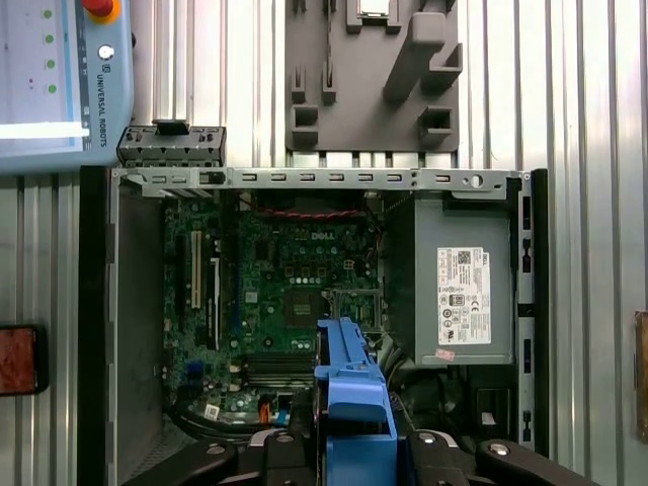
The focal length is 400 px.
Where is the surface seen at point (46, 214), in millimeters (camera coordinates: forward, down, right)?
(468, -40, -328)

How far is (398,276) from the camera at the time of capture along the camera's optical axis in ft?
1.260

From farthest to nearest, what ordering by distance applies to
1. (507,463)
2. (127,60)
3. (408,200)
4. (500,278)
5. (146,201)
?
(127,60) → (146,201) → (408,200) → (500,278) → (507,463)

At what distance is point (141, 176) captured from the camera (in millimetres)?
317

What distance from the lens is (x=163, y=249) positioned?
1.485ft

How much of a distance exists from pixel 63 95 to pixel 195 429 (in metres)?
0.387

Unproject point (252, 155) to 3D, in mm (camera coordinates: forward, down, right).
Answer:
(474, -109, -85)

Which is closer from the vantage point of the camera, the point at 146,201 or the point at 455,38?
the point at 146,201

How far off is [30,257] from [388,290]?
0.418 metres

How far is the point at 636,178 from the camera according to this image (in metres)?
0.483

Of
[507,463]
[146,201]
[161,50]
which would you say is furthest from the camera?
[161,50]

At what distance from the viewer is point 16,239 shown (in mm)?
467

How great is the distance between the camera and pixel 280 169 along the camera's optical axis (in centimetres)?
30.5

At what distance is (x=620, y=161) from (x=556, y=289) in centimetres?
17.5

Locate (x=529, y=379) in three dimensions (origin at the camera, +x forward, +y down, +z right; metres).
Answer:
(0.310, 0.103, 0.160)

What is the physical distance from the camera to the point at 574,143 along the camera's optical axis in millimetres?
484

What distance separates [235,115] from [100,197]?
0.219 meters

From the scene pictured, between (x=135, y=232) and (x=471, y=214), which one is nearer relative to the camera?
(x=471, y=214)

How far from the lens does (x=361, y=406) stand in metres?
0.118

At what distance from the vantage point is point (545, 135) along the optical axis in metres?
0.484

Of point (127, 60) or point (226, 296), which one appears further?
point (127, 60)

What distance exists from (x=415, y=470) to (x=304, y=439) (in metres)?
0.032

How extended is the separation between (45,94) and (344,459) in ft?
1.676
